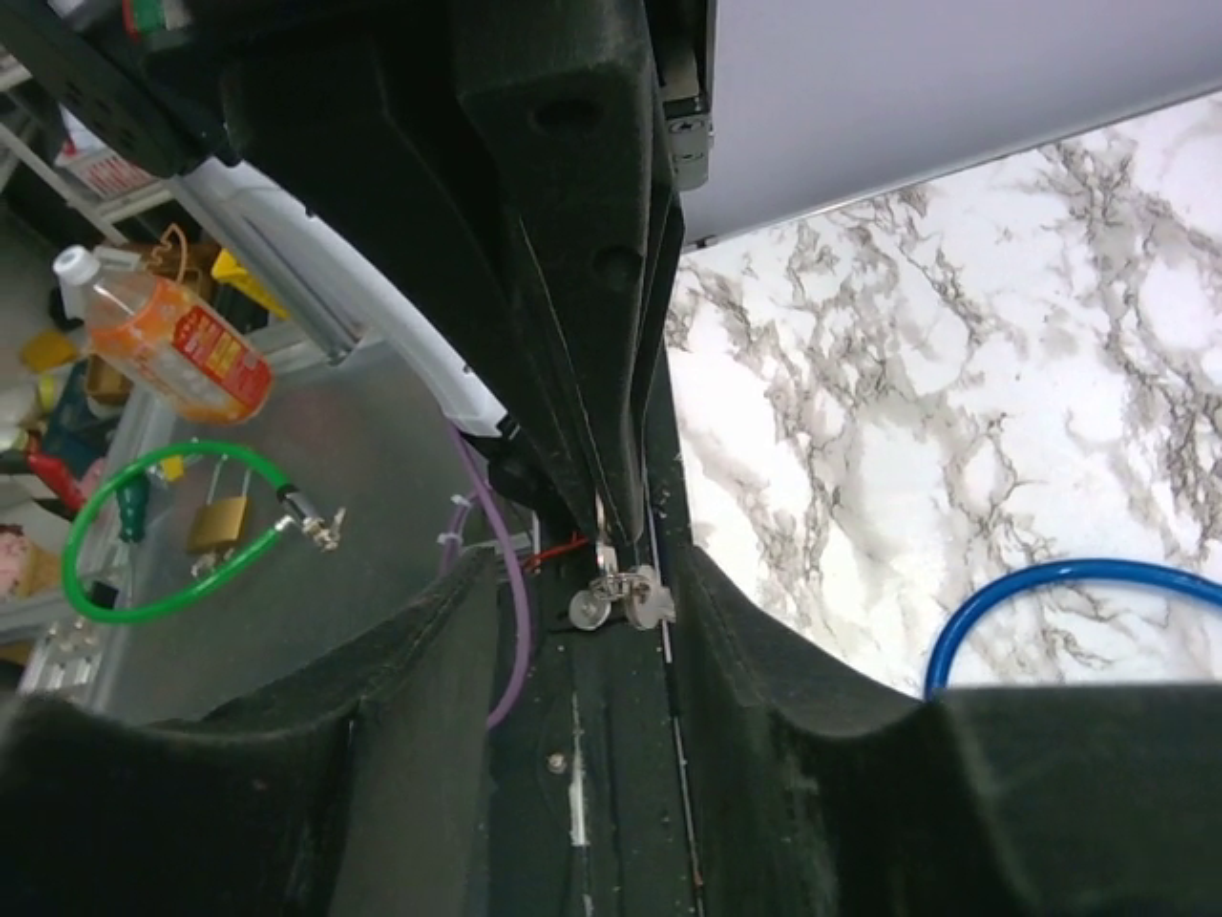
**Estimate the distance that separates the bottle near (149,325) and the brass padlock near (218,526).**
roughly 0.184 m

**Quick one: is the bottle near (149,325) under 0.2 m wide?**
yep

**How far back from the lens is the bottle near (149,325)?**
roughly 0.647 m

